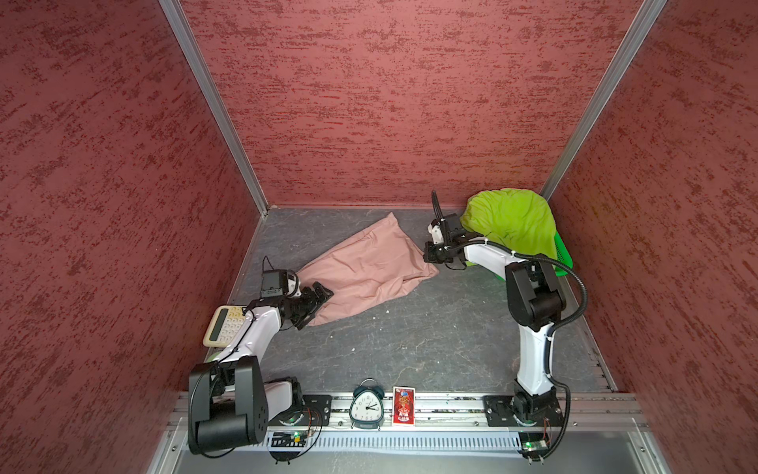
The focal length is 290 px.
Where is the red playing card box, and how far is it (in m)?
(403, 410), 0.741 m
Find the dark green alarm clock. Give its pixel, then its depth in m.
(367, 405), 0.726 m
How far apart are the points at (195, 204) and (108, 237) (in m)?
0.28
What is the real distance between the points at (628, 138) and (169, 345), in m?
1.36
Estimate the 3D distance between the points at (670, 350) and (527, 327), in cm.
41.8
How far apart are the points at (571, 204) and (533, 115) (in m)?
0.36
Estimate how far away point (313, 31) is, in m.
0.76
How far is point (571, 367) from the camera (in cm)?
83.6
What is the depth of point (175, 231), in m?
0.75
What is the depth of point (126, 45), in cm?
61.0
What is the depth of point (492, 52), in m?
0.80
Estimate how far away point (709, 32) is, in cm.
60.5
